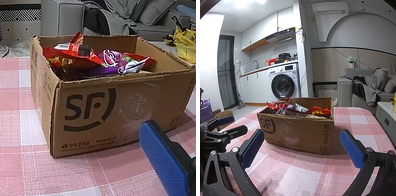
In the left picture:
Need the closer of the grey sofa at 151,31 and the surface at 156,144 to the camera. the surface at 156,144
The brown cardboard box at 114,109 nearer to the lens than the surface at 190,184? no
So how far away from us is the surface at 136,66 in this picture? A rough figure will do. 11 inches
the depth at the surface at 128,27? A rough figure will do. 72 inches
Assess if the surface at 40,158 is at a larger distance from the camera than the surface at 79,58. yes
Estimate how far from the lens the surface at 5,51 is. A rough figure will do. 79 inches
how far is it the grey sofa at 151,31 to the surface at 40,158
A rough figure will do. 79 inches
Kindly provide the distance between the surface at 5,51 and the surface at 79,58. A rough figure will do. 83 inches
